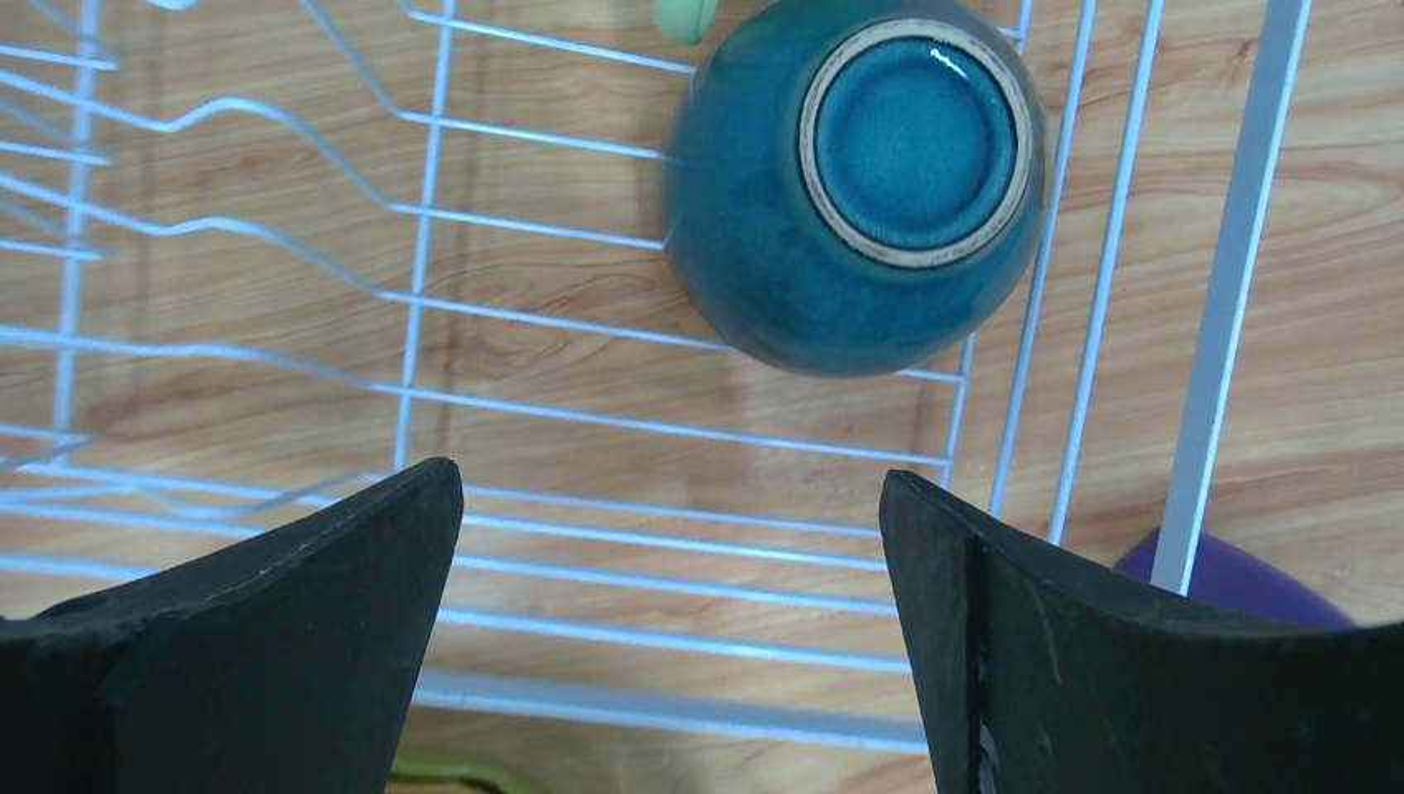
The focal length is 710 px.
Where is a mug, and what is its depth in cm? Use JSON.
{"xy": [855, 174], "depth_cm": 17.4}
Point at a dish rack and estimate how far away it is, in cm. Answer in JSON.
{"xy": [55, 487], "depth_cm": 25.7}
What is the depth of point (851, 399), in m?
0.274
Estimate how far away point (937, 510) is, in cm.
11.1
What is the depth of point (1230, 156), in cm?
27.5
